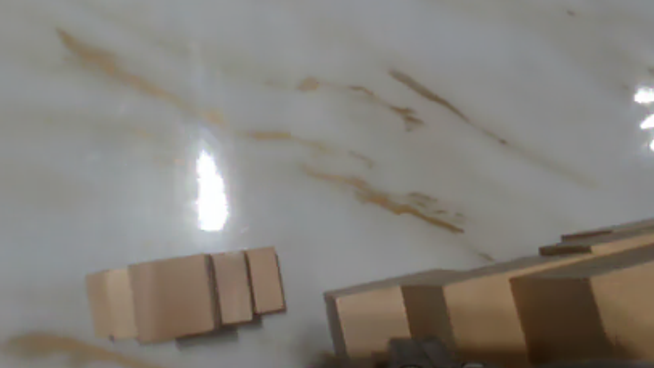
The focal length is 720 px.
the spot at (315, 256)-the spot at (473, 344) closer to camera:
the spot at (473, 344)
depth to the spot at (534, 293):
0.242m
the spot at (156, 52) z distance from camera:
0.371m
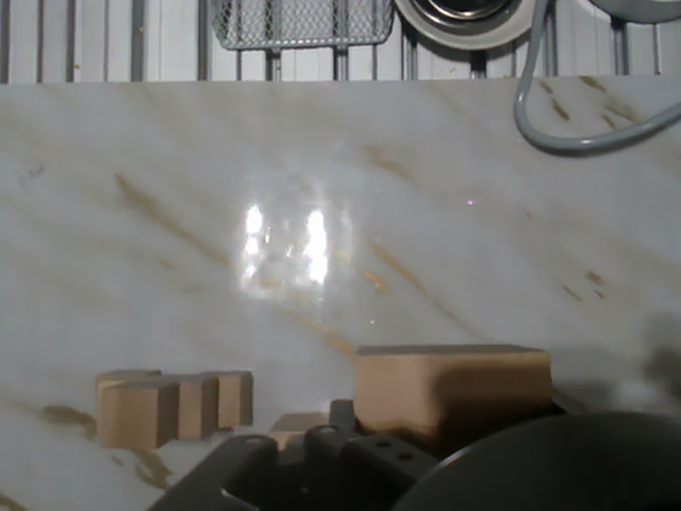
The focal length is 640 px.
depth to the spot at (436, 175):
0.324m
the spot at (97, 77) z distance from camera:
0.348m
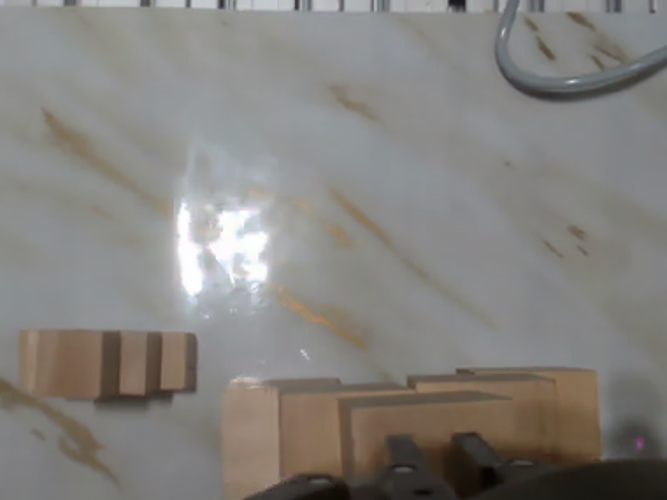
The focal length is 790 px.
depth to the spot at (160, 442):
0.437m
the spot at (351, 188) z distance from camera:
0.458m
